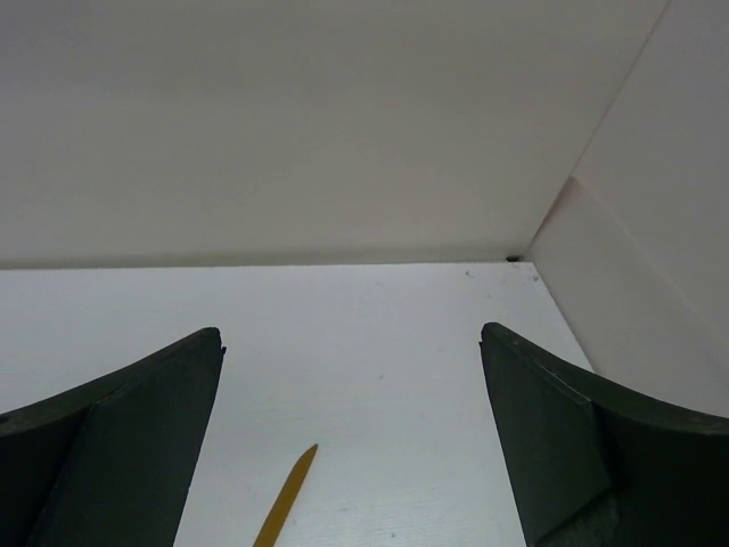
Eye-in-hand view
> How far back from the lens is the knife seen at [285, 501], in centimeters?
38.5 centimeters.
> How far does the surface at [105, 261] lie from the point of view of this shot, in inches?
20.8 inches.
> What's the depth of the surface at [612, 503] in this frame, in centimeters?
7.0 centimeters.
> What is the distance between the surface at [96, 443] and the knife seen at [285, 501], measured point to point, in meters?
0.346 meters.
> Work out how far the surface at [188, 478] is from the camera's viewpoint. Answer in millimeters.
120 millimeters.
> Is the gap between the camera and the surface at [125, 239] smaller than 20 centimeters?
No.
